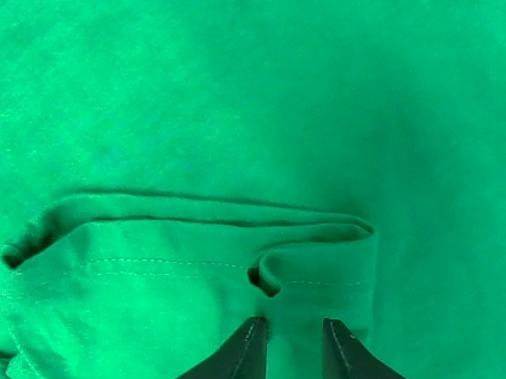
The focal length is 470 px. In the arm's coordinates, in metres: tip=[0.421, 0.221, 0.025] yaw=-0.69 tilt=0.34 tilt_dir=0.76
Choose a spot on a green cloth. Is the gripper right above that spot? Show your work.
Green cloth: at (436, 158)
Going straight down, the gripper lands at: (291, 300)
Gap right in the image: about 0.044 m
Gap up in the image: about 0.048 m
Image right, in the arm's axes = (cos(yaw), sin(yaw)) = (cos(-0.69), sin(-0.69)) = (0.771, -0.637)
Image up, in the arm's axes = (-sin(yaw), cos(yaw)) = (0.637, 0.771)
Move = gap right * image right + gap up * image up = 0.044 * (0.771, -0.637) + 0.048 * (0.637, 0.771) = (0.065, 0.009) m
New position = tip + move = (0.421, 0.221) + (0.065, 0.009) = (0.486, 0.230) m
Length of the move = sqrt(0.065^2 + 0.009^2) = 0.066 m
Lined up (within 0.02 m)? 0.066 >= 0.02, so no
